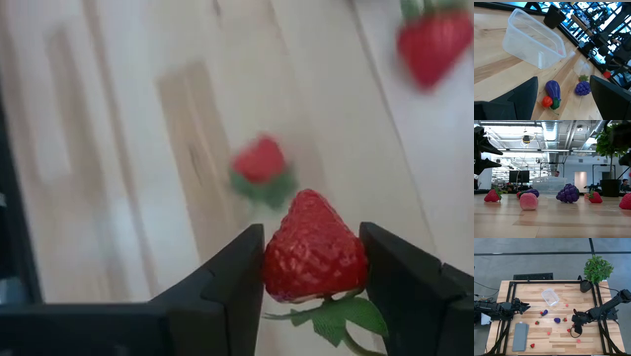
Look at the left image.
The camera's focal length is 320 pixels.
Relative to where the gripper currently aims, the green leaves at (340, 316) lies 0.7 cm right and 1.5 cm down.
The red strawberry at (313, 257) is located 1.9 cm from the end effector's fingertips.
